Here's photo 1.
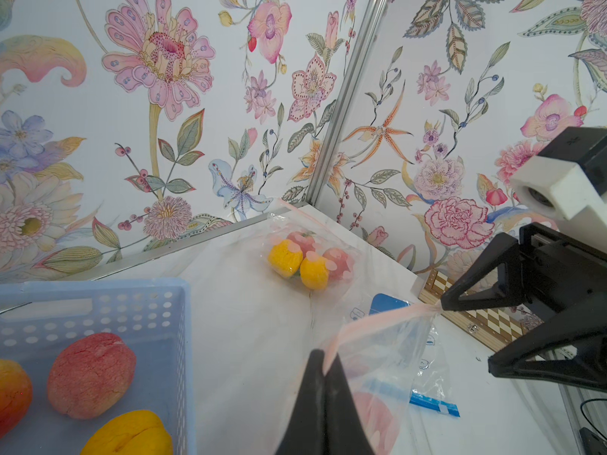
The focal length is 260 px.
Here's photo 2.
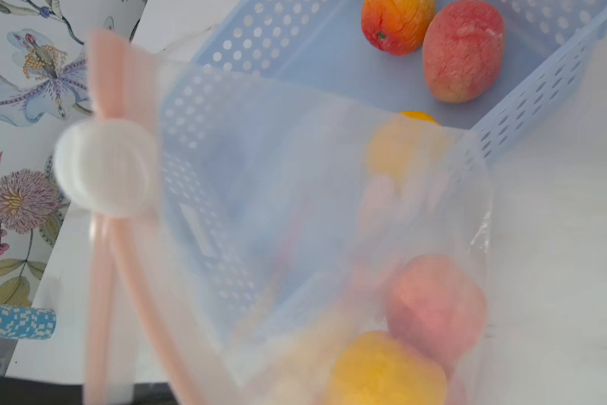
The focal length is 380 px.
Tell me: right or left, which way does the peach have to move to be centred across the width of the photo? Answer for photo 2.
left
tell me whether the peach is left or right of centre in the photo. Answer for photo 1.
left
